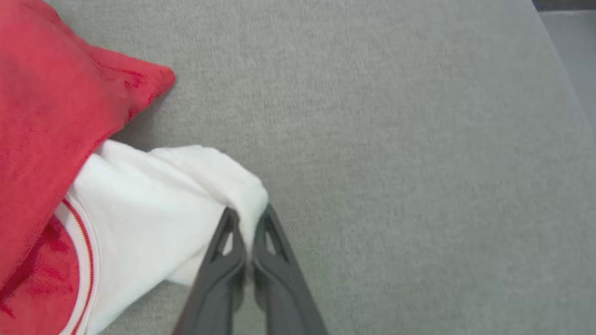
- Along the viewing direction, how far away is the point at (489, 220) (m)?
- about 0.224 meters
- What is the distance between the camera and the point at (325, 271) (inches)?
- about 7.7 inches
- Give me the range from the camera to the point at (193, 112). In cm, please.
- about 21.3 centimeters
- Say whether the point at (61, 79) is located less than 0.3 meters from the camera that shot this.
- yes
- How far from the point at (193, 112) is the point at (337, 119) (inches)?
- about 3.7 inches
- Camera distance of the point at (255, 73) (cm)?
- about 23.2 centimeters
